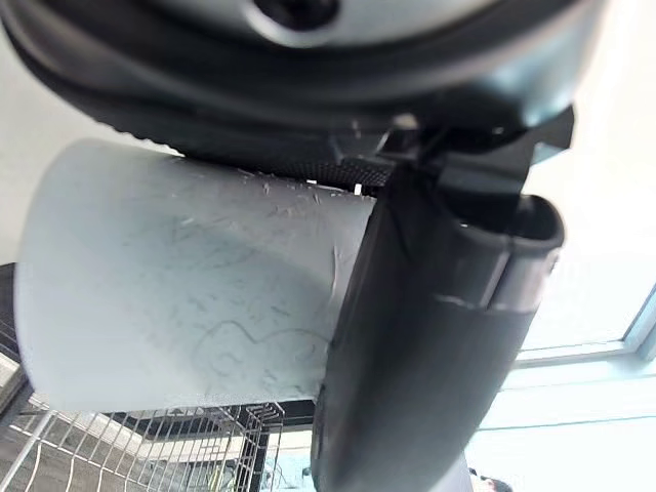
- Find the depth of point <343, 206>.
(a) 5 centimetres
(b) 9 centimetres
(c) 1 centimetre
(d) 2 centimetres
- (b) 9 centimetres
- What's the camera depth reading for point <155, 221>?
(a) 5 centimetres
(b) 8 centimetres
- (b) 8 centimetres
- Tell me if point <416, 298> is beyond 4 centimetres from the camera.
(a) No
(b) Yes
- (b) Yes
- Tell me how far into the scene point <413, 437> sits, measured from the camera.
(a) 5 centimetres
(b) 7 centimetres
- (b) 7 centimetres
